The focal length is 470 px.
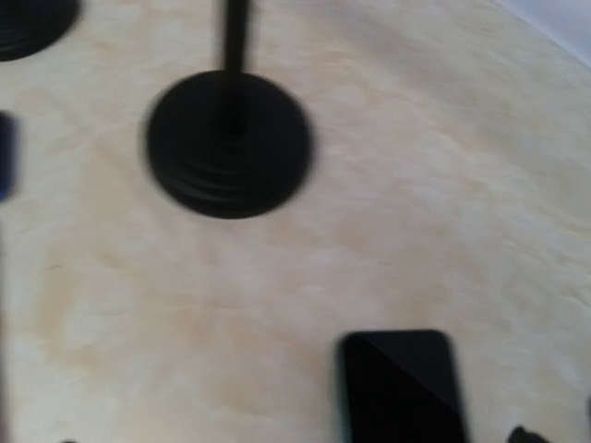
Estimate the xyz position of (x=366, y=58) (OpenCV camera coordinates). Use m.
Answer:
(0.061, -0.133, 0.370)

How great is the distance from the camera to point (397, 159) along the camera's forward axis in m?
0.325

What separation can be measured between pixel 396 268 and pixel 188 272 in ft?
0.409

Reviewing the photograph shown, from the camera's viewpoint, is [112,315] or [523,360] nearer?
[112,315]

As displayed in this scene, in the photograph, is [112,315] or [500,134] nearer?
[112,315]

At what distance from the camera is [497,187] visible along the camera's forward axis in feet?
1.078

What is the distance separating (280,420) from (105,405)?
0.296 ft

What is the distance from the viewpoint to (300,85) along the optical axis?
34.4 centimetres

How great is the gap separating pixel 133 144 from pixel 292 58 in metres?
0.142

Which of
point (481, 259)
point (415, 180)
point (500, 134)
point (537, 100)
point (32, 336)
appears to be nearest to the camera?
point (32, 336)

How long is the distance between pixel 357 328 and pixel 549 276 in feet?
0.483

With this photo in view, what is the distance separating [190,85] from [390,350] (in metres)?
0.213

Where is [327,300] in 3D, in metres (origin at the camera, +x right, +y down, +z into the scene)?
(0.021, 0.045, 0.268)

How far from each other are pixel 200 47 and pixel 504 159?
25.0 centimetres

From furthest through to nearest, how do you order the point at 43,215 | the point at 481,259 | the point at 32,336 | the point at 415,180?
the point at 415,180 → the point at 481,259 → the point at 43,215 → the point at 32,336

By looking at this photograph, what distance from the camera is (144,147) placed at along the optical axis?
0.943 ft

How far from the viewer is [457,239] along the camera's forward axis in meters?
0.302

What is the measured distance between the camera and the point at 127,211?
10.81 inches

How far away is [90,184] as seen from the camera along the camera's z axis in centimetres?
27.9

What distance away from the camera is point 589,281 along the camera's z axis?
0.996 ft

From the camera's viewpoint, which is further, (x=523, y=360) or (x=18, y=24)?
(x=18, y=24)

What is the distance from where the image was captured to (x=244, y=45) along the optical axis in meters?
0.231

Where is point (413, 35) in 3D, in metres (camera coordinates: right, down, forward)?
(0.108, -0.165, 0.395)
